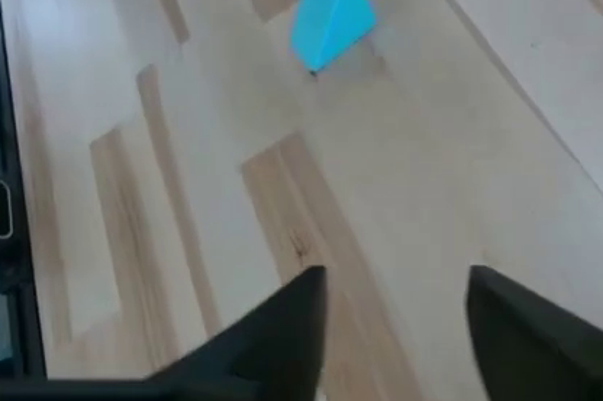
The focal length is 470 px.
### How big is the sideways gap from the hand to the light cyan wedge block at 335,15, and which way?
20 millimeters to the left, approximately.

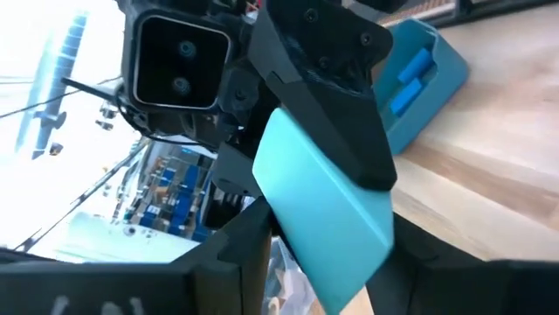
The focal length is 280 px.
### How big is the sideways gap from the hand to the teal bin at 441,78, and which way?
207 millimeters to the right, approximately.

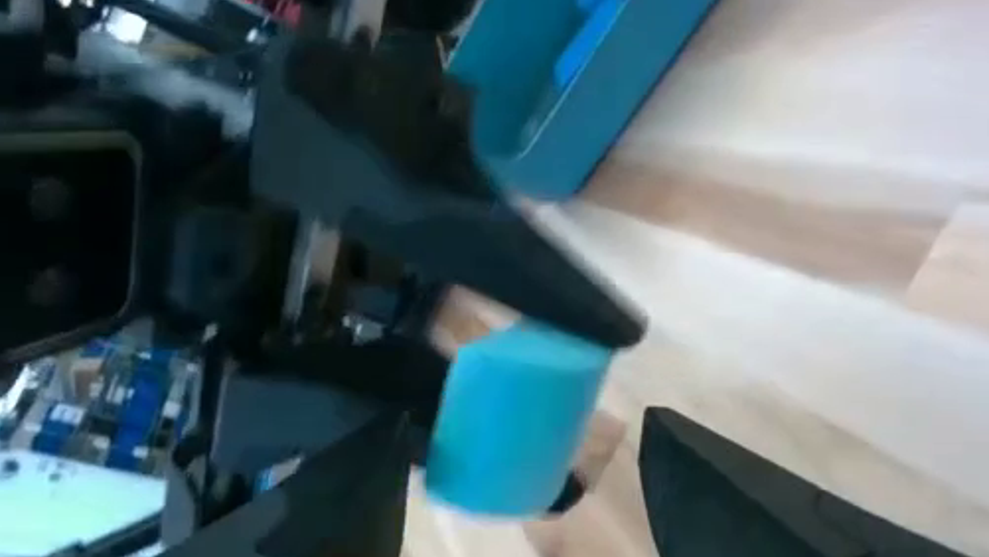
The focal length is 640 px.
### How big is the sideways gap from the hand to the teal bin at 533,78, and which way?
38 millimeters to the right, approximately.

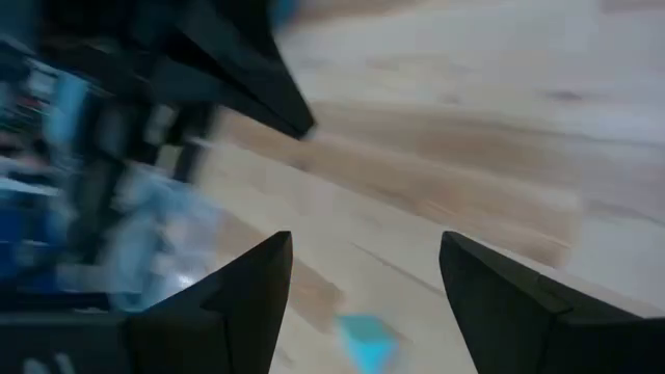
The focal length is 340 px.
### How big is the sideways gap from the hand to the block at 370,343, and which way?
16 millimeters to the right, approximately.

